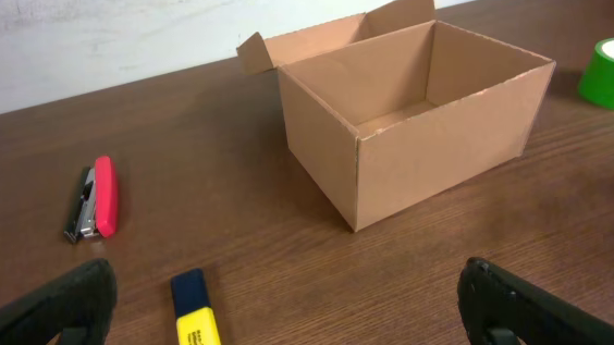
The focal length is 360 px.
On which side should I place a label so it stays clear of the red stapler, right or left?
right
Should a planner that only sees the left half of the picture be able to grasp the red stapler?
yes
